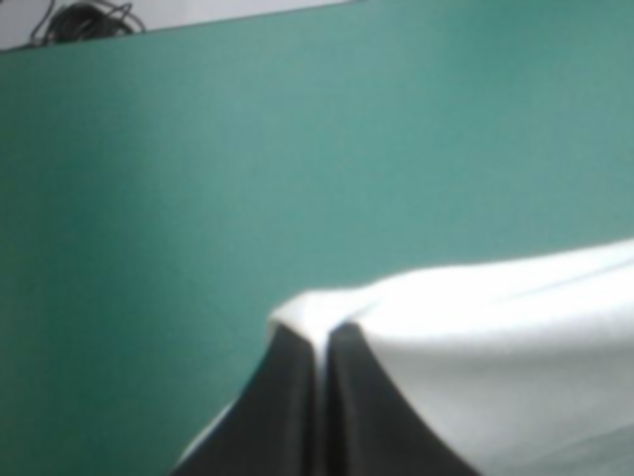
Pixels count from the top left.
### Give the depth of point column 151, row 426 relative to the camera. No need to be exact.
43 centimeters

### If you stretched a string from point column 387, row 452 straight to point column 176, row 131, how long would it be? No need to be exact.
49 centimeters

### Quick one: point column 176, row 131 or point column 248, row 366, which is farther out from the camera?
point column 176, row 131

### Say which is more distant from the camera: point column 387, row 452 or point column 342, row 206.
point column 342, row 206

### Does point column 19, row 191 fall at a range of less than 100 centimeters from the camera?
yes

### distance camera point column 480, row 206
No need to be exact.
52 centimeters

